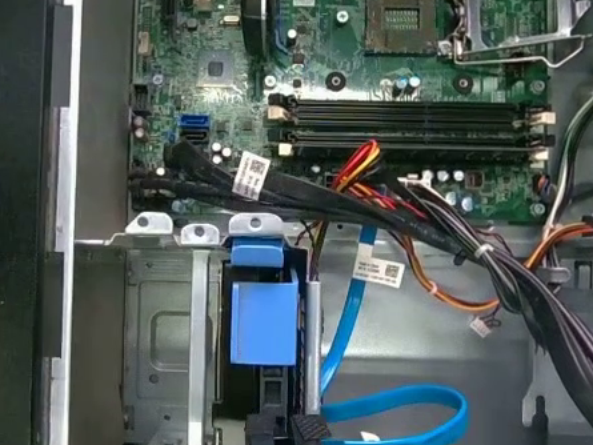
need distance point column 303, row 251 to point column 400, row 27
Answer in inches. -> 7.8 in
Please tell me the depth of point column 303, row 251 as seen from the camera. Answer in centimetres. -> 17.9 cm
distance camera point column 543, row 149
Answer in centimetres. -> 30.2 cm
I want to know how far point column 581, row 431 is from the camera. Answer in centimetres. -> 26.9 cm
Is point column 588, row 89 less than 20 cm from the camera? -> Nope
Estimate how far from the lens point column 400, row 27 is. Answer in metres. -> 0.321 m
